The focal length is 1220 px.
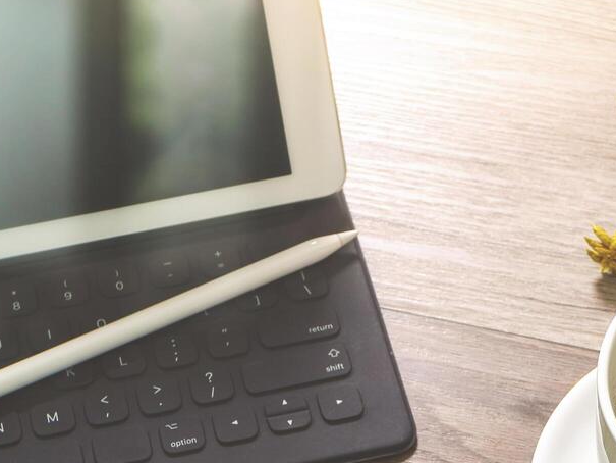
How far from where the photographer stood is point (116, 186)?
2.04 ft

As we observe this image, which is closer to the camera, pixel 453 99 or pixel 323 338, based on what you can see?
pixel 323 338

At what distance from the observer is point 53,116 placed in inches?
24.2

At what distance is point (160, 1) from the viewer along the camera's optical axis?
2.01ft

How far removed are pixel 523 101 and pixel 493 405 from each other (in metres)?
0.21

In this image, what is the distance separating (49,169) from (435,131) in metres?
0.22

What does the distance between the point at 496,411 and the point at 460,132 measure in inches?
7.4

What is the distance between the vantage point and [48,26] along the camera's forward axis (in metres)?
0.61

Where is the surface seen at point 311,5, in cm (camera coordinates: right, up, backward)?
(0, 11, -62)

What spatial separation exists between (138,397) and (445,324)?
0.15 m

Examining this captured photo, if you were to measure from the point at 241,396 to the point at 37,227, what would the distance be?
5.2 inches

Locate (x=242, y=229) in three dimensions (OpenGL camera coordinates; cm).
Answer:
(-3, 0, -65)

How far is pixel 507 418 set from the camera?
58 cm

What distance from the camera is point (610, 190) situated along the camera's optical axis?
66cm

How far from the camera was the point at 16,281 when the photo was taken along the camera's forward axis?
2.07 ft

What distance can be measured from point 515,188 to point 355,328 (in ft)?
0.43

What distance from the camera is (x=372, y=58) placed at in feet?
2.44

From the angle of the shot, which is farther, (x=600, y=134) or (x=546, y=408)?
(x=600, y=134)

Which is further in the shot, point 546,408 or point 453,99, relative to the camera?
point 453,99

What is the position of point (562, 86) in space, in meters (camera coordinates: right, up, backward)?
(0.15, 0.09, -0.72)

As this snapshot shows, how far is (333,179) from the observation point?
2.09 feet
